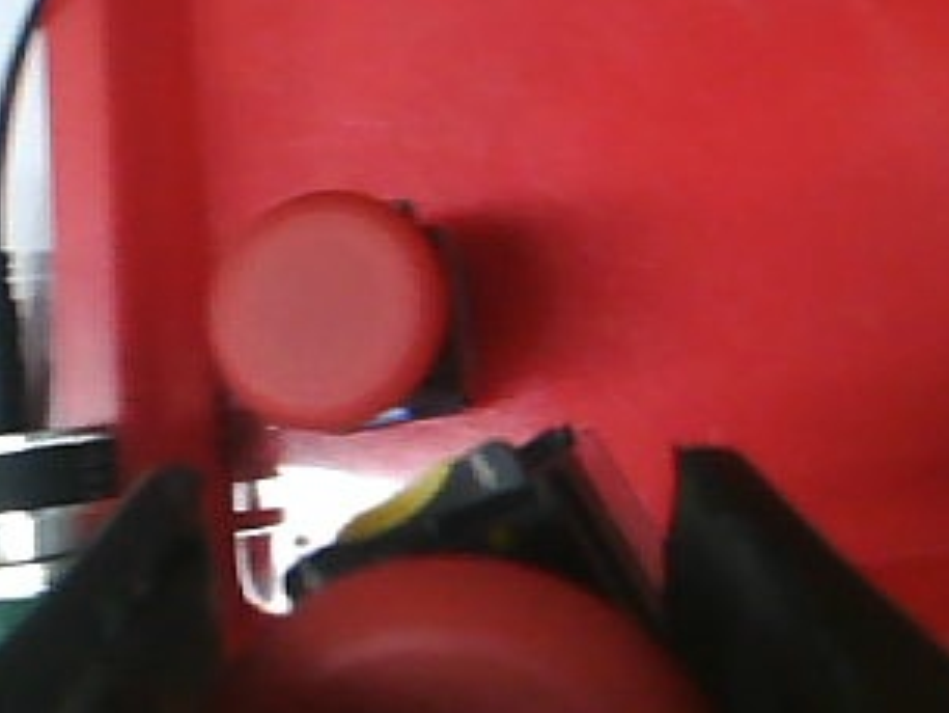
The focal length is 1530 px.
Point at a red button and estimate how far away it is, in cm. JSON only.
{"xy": [331, 291], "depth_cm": 24.5}
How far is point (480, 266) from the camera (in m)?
0.321
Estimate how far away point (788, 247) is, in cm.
31.3
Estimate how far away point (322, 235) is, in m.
0.247
